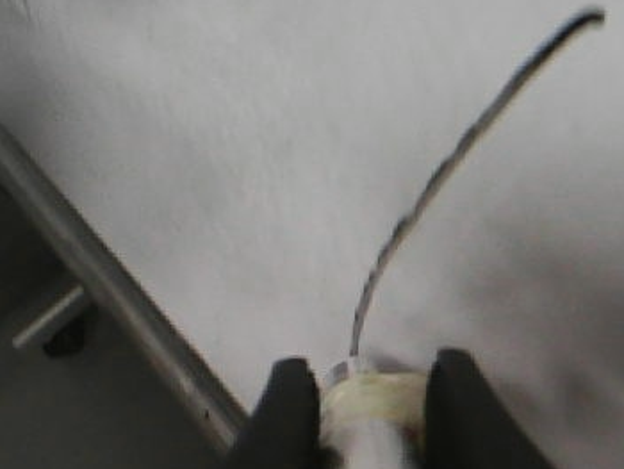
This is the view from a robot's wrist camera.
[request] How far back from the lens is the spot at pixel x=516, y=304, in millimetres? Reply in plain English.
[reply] Relative to the camera, the spot at pixel x=516, y=304 sits at a depth of 200 millimetres.
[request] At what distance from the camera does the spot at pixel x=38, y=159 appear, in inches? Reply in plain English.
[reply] The spot at pixel x=38, y=159 appears at a camera distance of 10.6 inches.
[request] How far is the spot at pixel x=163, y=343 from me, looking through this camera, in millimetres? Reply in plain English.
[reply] From the viewpoint of this photo, the spot at pixel x=163, y=343 is 237 millimetres away.
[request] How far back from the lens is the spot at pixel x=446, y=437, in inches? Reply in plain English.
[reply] Looking through the camera, the spot at pixel x=446, y=437 is about 3.7 inches away.
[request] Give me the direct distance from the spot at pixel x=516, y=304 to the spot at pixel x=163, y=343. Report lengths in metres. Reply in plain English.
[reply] Between the spot at pixel x=516, y=304 and the spot at pixel x=163, y=343, the distance is 0.095 metres.
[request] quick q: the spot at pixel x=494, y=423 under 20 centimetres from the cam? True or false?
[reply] True.
